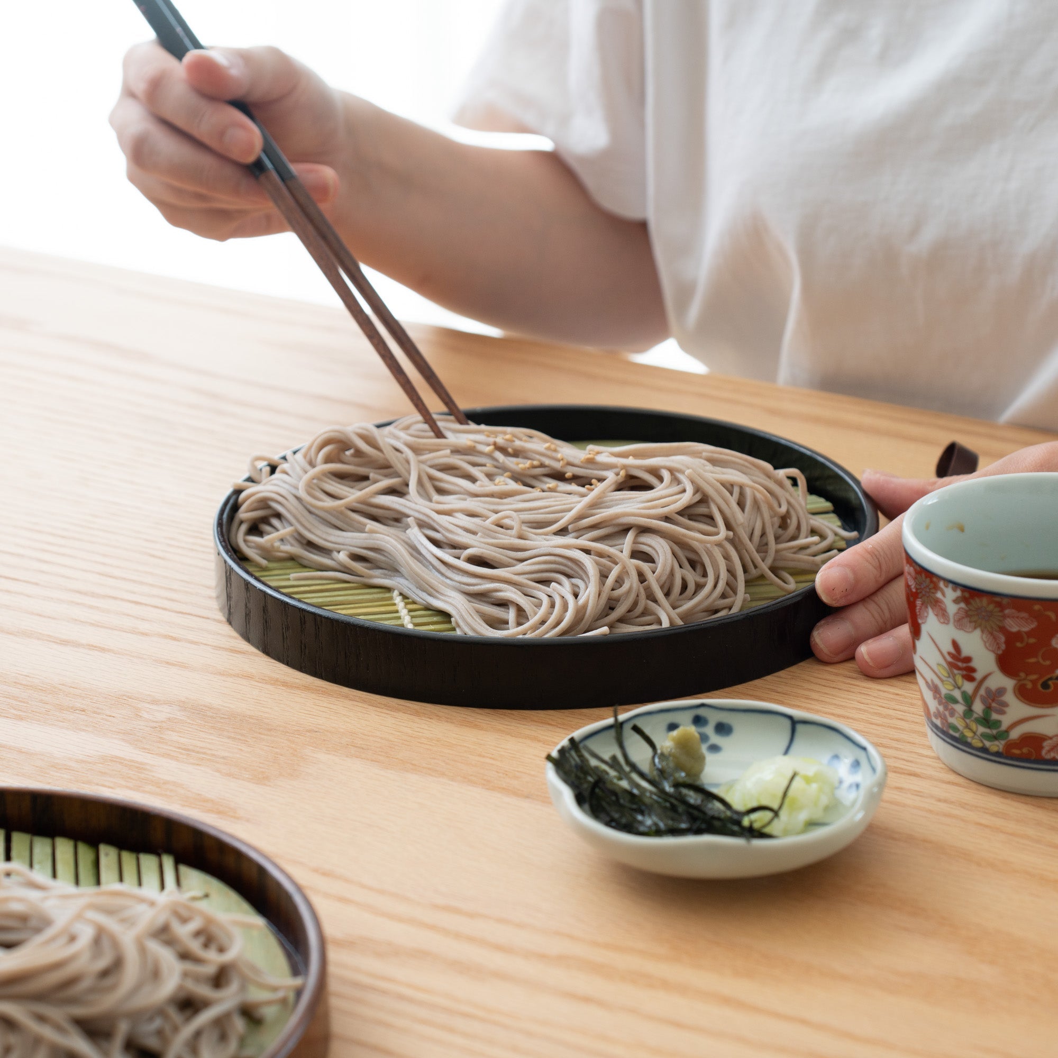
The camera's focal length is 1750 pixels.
End to end, the green bamboo mat near column 437, row 619 spans about 8.7in.
The maximum extent of the soba noodles near column 531, row 527 is roughly 9.2in.
The real-world length of the black round lacquer tray near column 552, row 658 comes to approximately 8.6in.
